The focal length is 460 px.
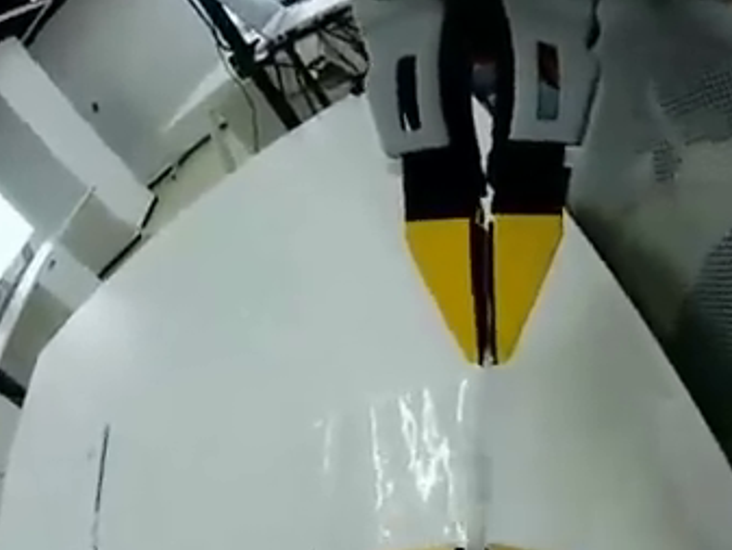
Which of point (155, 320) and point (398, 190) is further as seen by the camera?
point (155, 320)

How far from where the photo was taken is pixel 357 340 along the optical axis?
1.154 ft

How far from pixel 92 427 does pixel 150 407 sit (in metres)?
0.183

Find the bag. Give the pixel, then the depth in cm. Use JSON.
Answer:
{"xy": [437, 444], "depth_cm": 25.6}

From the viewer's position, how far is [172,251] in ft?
2.455

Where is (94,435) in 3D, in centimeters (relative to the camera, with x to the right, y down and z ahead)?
(-39.7, 20.4, 54.1)

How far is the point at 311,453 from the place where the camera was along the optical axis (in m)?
0.306

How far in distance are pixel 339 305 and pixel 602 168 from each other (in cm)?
23.4

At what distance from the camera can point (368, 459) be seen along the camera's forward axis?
277 mm

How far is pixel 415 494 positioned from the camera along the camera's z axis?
24.3cm

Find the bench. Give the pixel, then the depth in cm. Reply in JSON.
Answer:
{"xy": [216, 461], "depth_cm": 35.9}

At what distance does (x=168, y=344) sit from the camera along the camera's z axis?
21.28 inches

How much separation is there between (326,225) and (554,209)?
37.4cm

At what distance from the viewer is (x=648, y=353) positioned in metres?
0.216

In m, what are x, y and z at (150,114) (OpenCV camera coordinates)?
(-2.314, -1.699, 4.254)

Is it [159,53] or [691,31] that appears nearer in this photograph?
[691,31]

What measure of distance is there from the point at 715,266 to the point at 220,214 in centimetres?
67.4

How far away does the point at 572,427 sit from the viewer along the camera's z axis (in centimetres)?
21.6

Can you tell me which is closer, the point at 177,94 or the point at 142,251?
the point at 142,251
